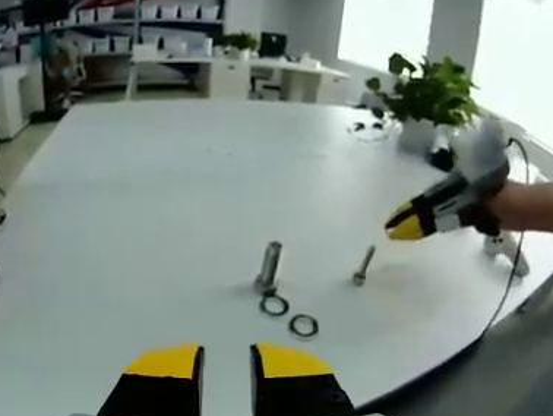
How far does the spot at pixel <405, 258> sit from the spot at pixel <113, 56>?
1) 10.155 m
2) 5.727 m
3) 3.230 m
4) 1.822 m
2) 5.727 m
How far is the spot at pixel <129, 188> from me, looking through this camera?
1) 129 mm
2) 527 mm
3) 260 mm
2) 527 mm
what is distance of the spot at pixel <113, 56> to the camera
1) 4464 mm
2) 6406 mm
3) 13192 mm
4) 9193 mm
1) 4464 mm
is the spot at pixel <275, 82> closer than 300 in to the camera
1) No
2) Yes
2) Yes
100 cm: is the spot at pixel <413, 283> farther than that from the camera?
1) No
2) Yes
1) No
